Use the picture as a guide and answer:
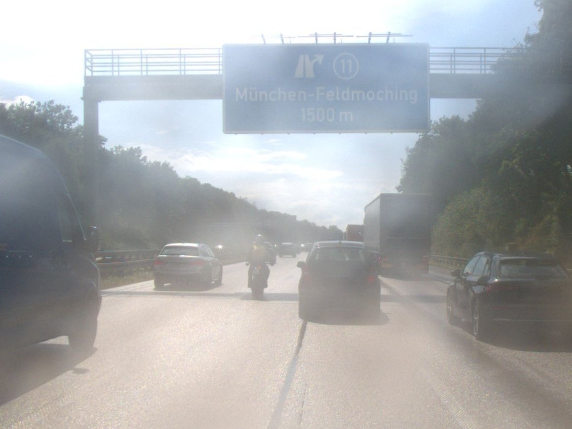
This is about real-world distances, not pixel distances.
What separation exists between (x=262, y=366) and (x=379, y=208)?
29.7m

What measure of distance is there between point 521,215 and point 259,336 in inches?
1876

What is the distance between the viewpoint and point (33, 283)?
9122mm

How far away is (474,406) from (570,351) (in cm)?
454

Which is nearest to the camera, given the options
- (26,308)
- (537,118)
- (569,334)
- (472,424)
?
(472,424)

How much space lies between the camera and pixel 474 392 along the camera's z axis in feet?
26.5

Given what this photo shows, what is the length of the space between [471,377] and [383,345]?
9.93ft

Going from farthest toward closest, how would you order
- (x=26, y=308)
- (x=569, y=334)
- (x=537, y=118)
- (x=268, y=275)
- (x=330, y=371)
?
1. (x=537, y=118)
2. (x=268, y=275)
3. (x=569, y=334)
4. (x=330, y=371)
5. (x=26, y=308)

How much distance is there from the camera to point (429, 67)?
30.6 m

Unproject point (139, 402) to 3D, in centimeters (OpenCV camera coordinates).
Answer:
(-141, 173, 778)

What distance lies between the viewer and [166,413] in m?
7.21

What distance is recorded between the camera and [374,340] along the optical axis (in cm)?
1272

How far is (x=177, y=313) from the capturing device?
58.3 ft

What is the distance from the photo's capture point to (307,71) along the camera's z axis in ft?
101

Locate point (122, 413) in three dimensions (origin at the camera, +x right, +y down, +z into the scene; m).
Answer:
(-1.47, 1.70, 7.24)

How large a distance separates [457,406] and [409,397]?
54 centimetres

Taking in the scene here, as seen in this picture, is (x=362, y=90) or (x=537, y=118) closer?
(x=362, y=90)

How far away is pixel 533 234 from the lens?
51133 millimetres

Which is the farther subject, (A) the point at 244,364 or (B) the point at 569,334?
(B) the point at 569,334

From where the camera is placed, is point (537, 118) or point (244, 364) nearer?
point (244, 364)

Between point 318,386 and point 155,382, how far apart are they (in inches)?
69.9

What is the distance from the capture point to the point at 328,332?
14267mm

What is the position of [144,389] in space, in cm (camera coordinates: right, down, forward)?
(-147, 174, 839)
